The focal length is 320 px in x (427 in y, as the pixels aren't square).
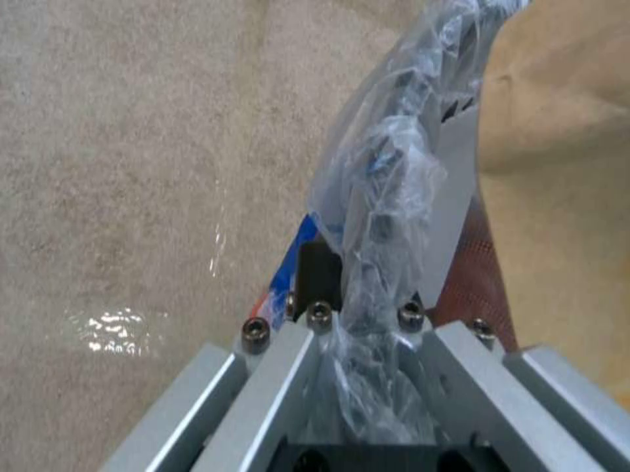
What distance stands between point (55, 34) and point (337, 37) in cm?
49.7

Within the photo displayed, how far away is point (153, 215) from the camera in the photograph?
1.417 ft

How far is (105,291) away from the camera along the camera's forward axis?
1.255 ft

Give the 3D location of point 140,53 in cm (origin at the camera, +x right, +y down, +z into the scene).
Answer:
(-28.2, -22.0, 52.0)

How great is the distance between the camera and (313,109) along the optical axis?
597 millimetres

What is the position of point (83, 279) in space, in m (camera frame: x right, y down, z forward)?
(-0.273, 0.040, 0.379)

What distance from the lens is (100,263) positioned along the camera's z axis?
390 mm

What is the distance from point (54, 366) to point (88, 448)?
0.077 meters

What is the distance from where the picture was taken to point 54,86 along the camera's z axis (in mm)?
453

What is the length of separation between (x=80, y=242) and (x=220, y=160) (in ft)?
0.653

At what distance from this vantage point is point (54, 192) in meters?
0.402

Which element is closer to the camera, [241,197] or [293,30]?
[241,197]

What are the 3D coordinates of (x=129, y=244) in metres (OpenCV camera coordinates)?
(-0.236, 0.010, 0.409)

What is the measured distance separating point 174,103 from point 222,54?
12.4 cm

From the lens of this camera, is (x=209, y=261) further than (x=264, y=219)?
No

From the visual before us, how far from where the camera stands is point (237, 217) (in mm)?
469

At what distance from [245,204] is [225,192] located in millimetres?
32

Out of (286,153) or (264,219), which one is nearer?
(264,219)

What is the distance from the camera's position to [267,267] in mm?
459

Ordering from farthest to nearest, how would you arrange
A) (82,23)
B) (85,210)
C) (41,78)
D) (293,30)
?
(293,30), (82,23), (41,78), (85,210)

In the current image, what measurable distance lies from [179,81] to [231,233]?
0.222 m

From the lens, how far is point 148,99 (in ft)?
1.617

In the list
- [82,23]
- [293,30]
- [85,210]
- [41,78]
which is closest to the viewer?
[85,210]
